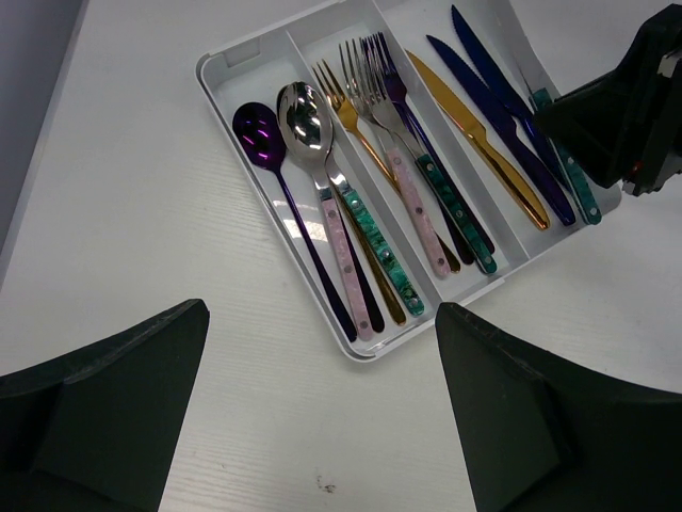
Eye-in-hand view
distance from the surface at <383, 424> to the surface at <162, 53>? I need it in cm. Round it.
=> Estimated: 37 centimetres.
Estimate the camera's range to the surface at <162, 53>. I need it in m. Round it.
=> The camera is 0.36 metres from the surface at <162, 53>.
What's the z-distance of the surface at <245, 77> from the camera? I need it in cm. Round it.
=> The depth is 36 centimetres.
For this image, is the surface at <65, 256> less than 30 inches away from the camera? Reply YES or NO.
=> YES
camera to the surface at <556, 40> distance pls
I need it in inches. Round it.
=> Maybe 16 inches.
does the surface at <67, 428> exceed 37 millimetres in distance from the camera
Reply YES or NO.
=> YES
